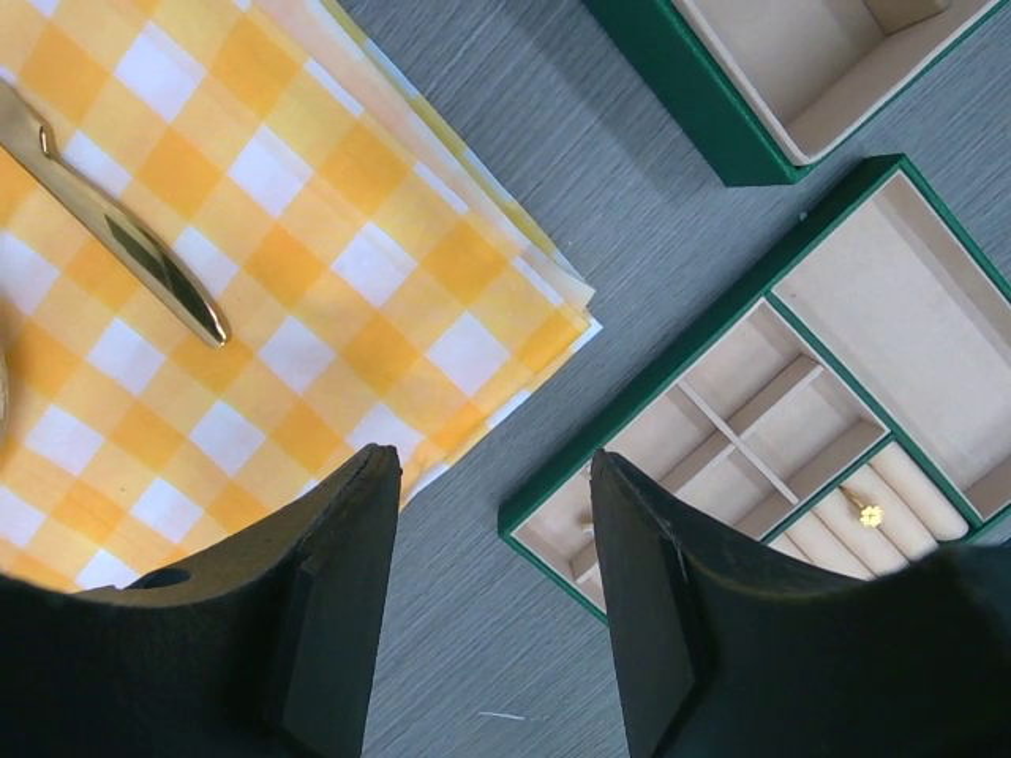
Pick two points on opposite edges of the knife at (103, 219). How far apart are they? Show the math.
Actual size: about 1.6 cm
Edge pixels: (92, 231), (119, 204)
Size in the image = sqrt((119 - 92)^2 + (231 - 204)^2) = 38 px
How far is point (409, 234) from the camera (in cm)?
24.5
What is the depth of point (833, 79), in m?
0.231
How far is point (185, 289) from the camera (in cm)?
25.0
